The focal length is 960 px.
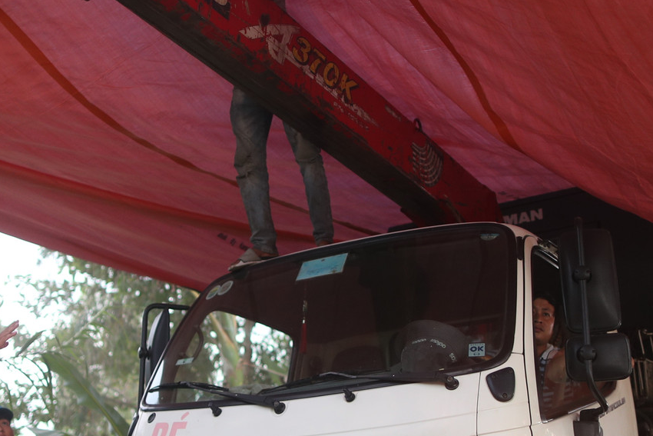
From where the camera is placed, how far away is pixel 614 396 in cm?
423

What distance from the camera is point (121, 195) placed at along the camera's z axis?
606cm

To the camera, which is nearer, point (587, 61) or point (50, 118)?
point (587, 61)

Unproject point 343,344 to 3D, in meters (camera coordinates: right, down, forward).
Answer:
(0.08, 0.56, 4.27)

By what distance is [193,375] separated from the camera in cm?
439

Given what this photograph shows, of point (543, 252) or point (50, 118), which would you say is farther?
point (50, 118)

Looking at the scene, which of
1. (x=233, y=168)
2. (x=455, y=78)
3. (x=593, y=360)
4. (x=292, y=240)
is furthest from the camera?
(x=292, y=240)

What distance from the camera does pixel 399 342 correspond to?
13.3 ft

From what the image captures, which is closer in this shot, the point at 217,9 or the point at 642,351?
the point at 217,9

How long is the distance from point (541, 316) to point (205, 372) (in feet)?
5.12

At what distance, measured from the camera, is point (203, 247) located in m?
6.71

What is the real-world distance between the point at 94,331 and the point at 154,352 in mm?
14117

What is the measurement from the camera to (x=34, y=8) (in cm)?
454

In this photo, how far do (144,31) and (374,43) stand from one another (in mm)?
1107

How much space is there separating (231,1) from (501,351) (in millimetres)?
1714

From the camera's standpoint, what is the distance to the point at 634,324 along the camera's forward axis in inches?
206

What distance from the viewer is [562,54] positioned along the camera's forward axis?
4017 mm

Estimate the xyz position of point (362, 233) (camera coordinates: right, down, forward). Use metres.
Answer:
(0.24, 0.11, 6.45)

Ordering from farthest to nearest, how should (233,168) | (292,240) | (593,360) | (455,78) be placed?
1. (292,240)
2. (233,168)
3. (455,78)
4. (593,360)

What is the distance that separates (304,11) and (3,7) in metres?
1.42

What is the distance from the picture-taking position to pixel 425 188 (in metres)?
4.85

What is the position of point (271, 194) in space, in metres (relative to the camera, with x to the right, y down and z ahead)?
(-0.35, -0.14, 6.06)

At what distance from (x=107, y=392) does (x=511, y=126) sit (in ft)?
63.0
